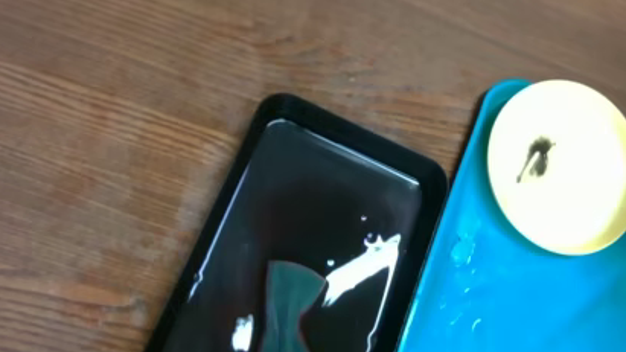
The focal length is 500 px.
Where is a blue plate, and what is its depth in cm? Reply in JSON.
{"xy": [533, 322], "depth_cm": 49.8}
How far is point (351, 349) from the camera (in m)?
0.441
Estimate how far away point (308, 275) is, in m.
0.444
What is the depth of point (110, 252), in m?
0.406
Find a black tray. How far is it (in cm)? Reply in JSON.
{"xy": [328, 191], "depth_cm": 46.5}
